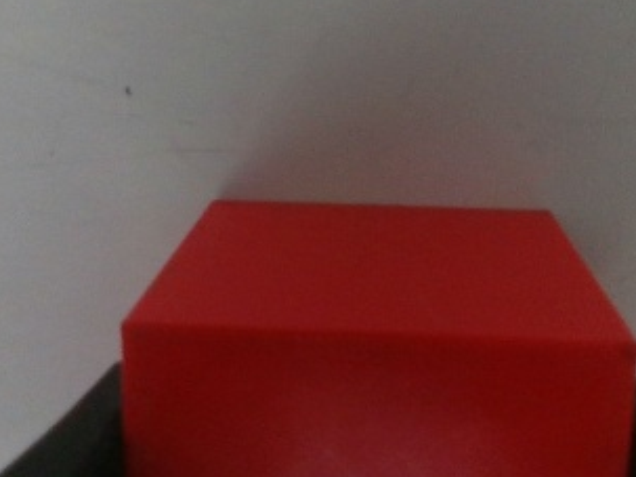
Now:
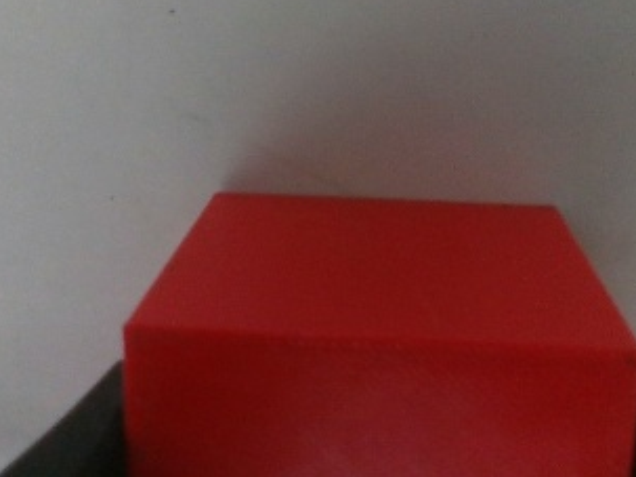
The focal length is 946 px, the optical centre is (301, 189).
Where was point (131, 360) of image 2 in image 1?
on the gripper
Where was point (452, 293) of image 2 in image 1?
on the gripper
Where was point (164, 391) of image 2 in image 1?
on the gripper
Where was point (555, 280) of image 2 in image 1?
on the gripper
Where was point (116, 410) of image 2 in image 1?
on the gripper
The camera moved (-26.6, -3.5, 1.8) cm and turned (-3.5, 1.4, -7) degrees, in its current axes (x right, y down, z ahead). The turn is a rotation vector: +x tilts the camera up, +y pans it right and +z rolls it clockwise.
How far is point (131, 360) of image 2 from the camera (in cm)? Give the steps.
Same point in image 1: it moves with the camera, so can't triangulate
Depth by eye ≈ 9.4 cm
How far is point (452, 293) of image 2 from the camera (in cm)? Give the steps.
Same point in image 1: it moves with the camera, so can't triangulate
Depth by eye ≈ 10.2 cm
